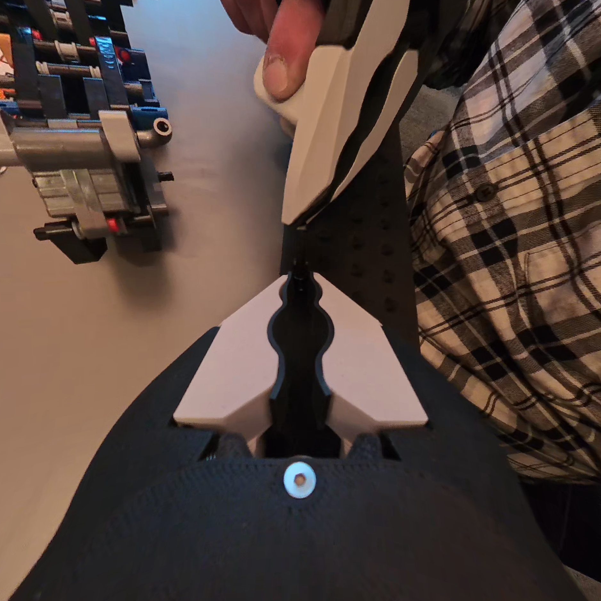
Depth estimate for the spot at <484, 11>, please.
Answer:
9.5 in
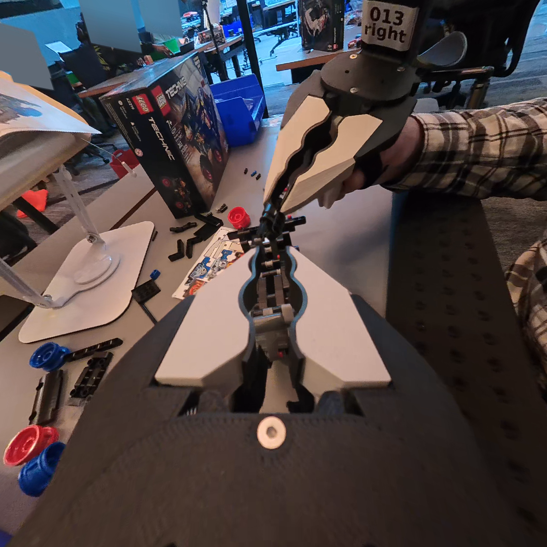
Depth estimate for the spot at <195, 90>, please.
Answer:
16.4 in
